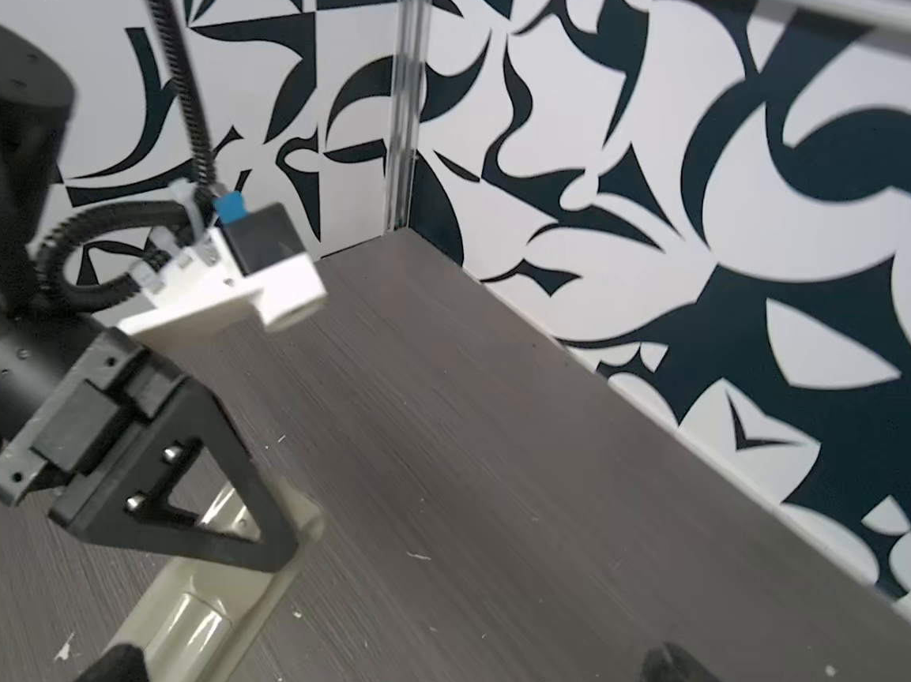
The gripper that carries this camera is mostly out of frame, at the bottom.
<question>Is the robot's tool lined up with the ribbed black hose at (165, 218), allowing 4.6 centimeters of error? Reply YES or NO.</question>
<answer>NO</answer>
<question>Along the approach direction, how far must the gripper still advance to reach the ribbed black hose at (165, 218) (cm)? Reply in plain English.</question>
<answer>Something like 16.8 centimeters.</answer>
